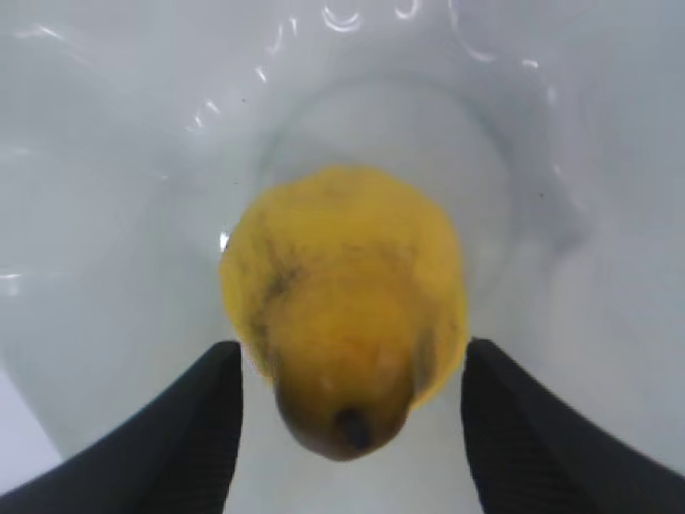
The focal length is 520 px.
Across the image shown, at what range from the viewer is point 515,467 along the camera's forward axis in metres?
0.089

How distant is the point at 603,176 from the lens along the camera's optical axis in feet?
0.572

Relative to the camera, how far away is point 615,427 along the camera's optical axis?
7.19 inches

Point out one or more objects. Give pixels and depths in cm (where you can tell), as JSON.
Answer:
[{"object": "yellow pear", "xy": [344, 290]}, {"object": "pale green plate", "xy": [97, 182], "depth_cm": 17.5}]

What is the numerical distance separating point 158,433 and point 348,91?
5.24 inches

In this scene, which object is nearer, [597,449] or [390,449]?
[597,449]

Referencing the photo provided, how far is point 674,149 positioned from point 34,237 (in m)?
0.216

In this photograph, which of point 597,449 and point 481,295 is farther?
point 481,295

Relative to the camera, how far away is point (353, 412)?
9.7 cm

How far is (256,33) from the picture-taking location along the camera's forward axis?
0.563 feet

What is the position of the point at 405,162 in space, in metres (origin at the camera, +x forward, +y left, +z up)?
(0.182, -0.022, 0.027)

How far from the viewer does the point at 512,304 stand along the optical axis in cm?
18.2

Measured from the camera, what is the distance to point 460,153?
182 millimetres

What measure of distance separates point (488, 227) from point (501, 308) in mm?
28

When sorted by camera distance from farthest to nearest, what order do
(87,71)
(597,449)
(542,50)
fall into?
(542,50)
(87,71)
(597,449)

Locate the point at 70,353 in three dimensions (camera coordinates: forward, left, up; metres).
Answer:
(0.188, 0.097, -0.041)

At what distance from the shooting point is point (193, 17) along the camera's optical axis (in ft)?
0.523

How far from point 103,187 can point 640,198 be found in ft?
0.579
